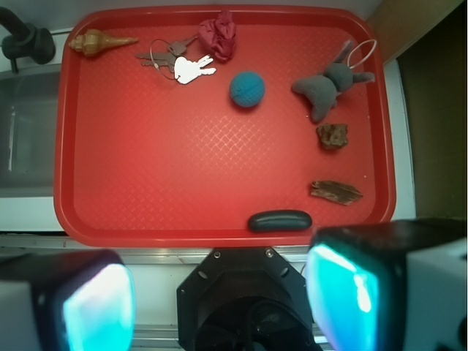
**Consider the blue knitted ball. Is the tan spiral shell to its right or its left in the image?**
Left

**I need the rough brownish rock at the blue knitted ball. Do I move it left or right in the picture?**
Left

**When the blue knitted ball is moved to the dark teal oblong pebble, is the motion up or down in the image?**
Down

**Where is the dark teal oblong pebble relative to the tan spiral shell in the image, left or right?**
Right

